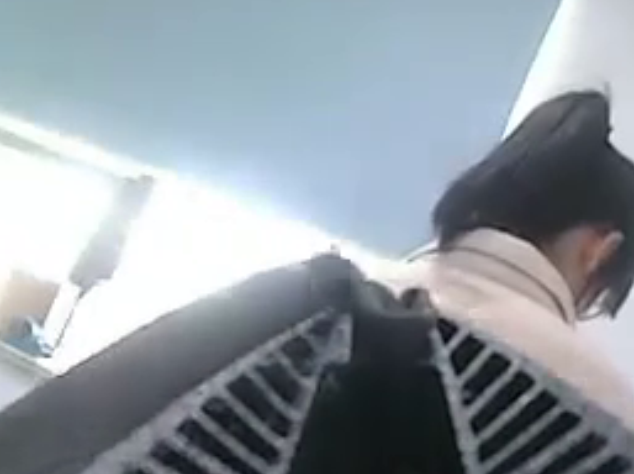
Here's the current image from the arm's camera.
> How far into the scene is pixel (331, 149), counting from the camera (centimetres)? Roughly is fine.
246
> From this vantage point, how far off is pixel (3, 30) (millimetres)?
2914
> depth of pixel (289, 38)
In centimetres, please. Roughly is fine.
259
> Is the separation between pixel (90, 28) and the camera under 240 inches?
yes
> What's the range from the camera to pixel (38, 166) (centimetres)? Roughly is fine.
288
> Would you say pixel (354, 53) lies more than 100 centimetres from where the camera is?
yes
